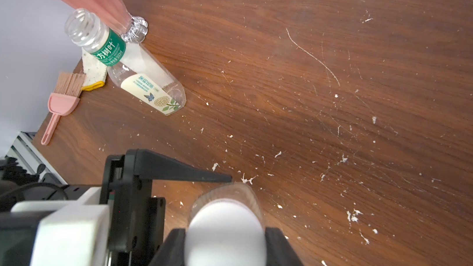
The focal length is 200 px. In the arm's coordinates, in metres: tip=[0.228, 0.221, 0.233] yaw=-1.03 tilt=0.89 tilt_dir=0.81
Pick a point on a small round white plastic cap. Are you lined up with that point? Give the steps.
Small round white plastic cap: pixel (225, 255)
Spot straight below the gripper: (217, 239)
Offset right in the picture ≈ 0.006 m
Offset up in the picture ≈ -0.005 m
Picture right, in the arm's axes = (cos(yaw), sin(yaw)) = (cos(-1.03), sin(-1.03)) = (0.515, -0.857)
Picture up, in the arm's axes = (-sin(yaw), cos(yaw)) = (0.857, 0.515)
Move = offset right * picture right + offset up * picture up = 0.006 * (0.515, -0.857) + (-0.005) * (0.857, 0.515) = (-0.001, -0.008) m
New position = tip + move = (0.228, 0.221) + (-0.001, -0.008) = (0.227, 0.213) m
Length of the move = sqrt((-0.001)^2 + (-0.008)^2) = 0.008 m
Lined up (within 0.02 m)? 0.008 < 0.02, so yes
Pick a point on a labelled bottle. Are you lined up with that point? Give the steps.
Labelled bottle: pixel (138, 73)
Spot straight below the gripper: (217, 239)
Offset right in the picture ≈ -0.153 m
Offset up in the picture ≈ 0.188 m
Picture right, in the arm's axes = (cos(yaw), sin(yaw)) = (cos(-1.03), sin(-1.03)) = (0.515, -0.857)
Picture up, in the arm's axes = (-sin(yaw), cos(yaw)) = (0.857, 0.515)
Move = offset right * picture right + offset up * picture up = -0.153 * (0.515, -0.857) + 0.188 * (0.857, 0.515) = (0.082, 0.228) m
New position = tip + move = (0.228, 0.221) + (0.082, 0.228) = (0.310, 0.449) m
Length of the move = sqrt(0.082^2 + 0.228^2) = 0.242 m
Lined up (within 0.02 m)? 0.242 >= 0.02, so no
